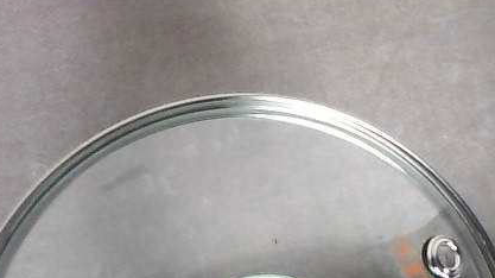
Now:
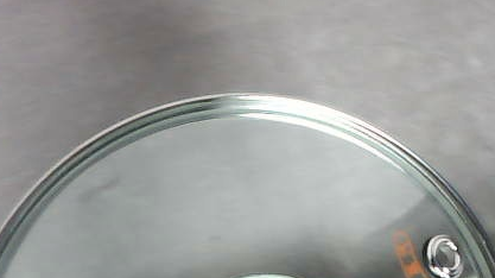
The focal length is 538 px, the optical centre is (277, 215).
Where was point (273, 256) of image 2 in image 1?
[334, 263]
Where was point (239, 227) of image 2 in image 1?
[302, 233]
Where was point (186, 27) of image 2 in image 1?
[257, 34]
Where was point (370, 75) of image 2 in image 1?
[433, 91]
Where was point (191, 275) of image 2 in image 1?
hidden
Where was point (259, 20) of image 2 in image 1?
[327, 31]
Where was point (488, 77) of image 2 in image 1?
out of view
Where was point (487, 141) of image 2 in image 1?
out of view
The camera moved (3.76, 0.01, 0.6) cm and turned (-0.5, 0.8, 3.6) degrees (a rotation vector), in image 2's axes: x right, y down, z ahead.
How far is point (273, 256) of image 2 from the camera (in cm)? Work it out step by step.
Same point in image 1: (334, 263)
Lens distortion: small
With the camera's turn undone = (334, 263) rotated by (0.5, -0.8, -3.6) degrees = (329, 255)
Disparity in x = 329 - 273 = 56 px
Pixels from centre = 329 - 277 = 52 px
Depth = (focal length * move right - pixels from centre * move ahead) / disparity = (538 * 3.76 - 52 * 0.6) / 56 = (2022.88 - 31.2) / 56 = 1991.68 / 56 = 35.6 cm
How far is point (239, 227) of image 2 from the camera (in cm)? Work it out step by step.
Same point in image 1: (302, 233)
Lens distortion: small
With the camera's turn undone = (302, 233) rotated by (0.5, -0.8, -3.6) degrees = (295, 227)
Disparity in x = 295 - 239 = 56 px
Pixels from centre = 295 - 277 = 18 px
Depth = (focal length * move right - pixels from centre * move ahead) / disparity = (538 * 3.76 - 18 * 0.6) / 56 = (2022.88 - 10.8) / 56 = 2012.08 / 56 = 35.9 cm
